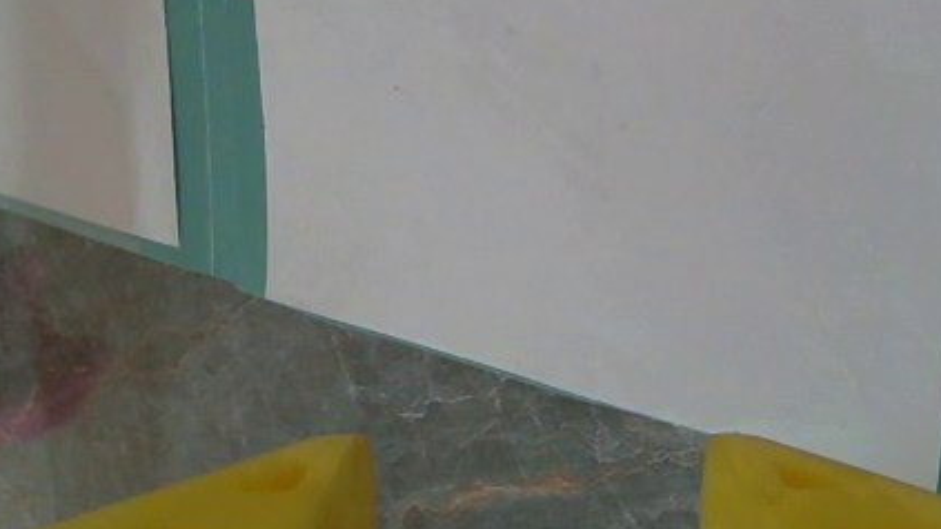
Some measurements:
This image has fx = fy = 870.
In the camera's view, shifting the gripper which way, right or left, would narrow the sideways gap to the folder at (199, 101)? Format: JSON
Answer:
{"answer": "left"}
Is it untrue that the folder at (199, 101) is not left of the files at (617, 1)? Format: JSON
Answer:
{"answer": "yes"}
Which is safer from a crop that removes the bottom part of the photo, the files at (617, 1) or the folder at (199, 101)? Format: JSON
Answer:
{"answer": "the files"}
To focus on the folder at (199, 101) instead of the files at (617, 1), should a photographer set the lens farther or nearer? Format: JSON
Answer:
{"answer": "farther"}
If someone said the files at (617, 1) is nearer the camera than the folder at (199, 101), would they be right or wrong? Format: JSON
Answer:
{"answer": "right"}
